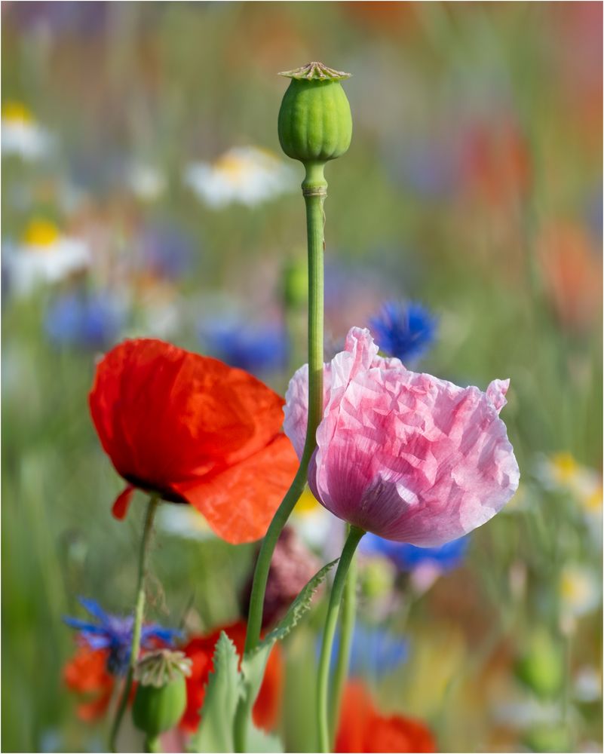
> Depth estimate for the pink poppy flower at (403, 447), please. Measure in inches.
19.2 inches
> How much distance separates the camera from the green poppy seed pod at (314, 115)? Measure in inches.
18.0 inches
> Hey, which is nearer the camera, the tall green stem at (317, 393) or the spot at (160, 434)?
the tall green stem at (317, 393)
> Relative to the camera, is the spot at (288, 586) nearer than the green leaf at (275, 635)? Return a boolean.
false
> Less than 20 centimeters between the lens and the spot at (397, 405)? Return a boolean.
false
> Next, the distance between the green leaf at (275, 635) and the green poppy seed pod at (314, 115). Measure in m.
0.150 meters
